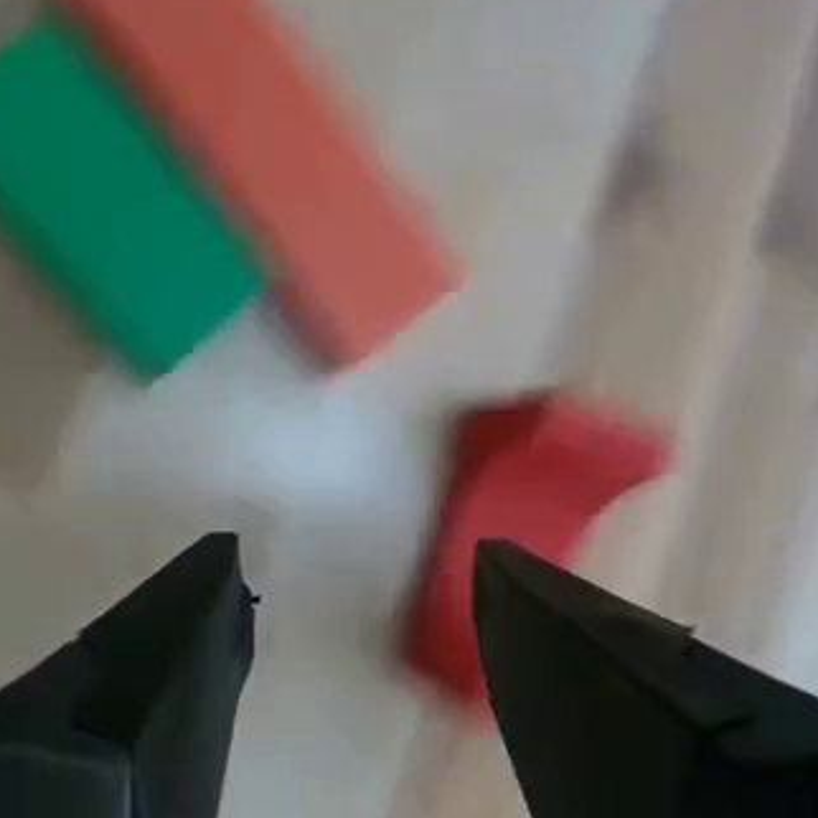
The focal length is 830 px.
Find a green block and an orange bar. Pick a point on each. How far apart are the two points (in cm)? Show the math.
Green block: at (57, 158), depth ≈ 14.3 cm
Orange bar: at (181, 26), depth ≈ 14.9 cm
Gap in the image plane ≈ 3.3 cm
Depth gap = 14.9 - 14.3 = 0.6 cm
Straight-line distance = sqrt(gap in the image plane^2 + depth gap^2) = sqrt(3.3^2 + 0.6^2) = 3.4 cm
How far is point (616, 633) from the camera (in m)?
0.074
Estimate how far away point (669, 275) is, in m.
0.193
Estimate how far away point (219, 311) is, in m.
0.150
